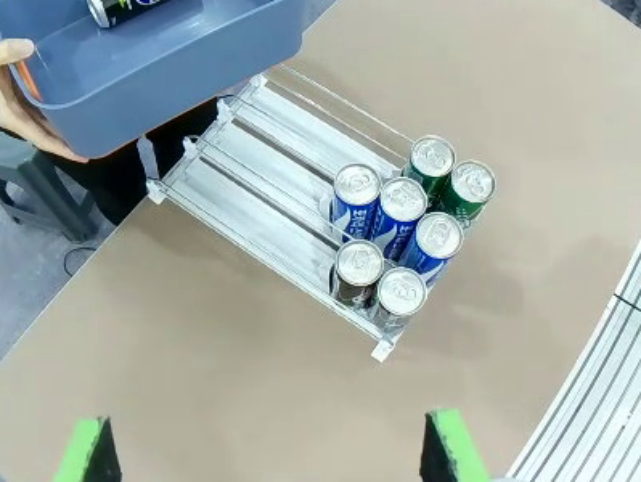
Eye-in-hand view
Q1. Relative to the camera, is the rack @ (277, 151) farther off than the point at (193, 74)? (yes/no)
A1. Yes

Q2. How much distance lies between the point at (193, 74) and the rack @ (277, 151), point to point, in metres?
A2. Approx. 0.294 metres

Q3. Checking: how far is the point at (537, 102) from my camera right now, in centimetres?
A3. Approx. 83.0 centimetres

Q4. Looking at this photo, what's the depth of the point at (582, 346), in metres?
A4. Approx. 0.709 metres

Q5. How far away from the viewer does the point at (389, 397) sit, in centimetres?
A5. Approx. 68.3 centimetres

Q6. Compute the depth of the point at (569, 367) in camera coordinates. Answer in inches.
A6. Approx. 27.5 inches

